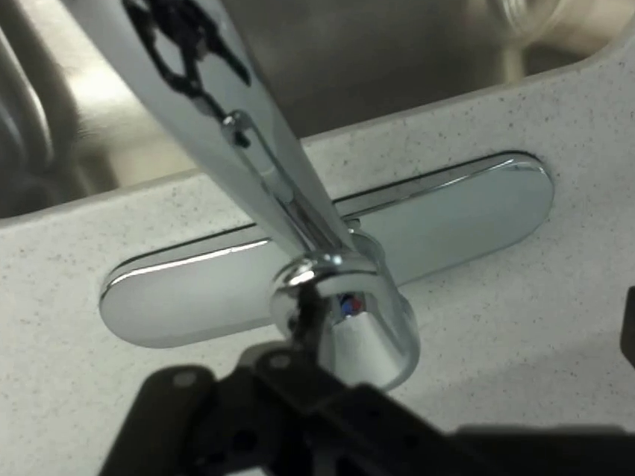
[request] How far does pixel (213, 451) lie from the point of view of this shot? Tell me briefly.
[reply] The distance between the lens and pixel (213, 451) is 0.112m.
[request] What's the 3D distance pixel (213, 451) to pixel (187, 197)? Tell me briefly.
[reply] Pixel (187, 197) lies at a distance from pixel (213, 451) of about 0.182m.
[request] Any idea how far pixel (62, 356) is from pixel (377, 253)? Tell me briefly.
[reply] From pixel (62, 356) to pixel (377, 253) it is 0.183m.
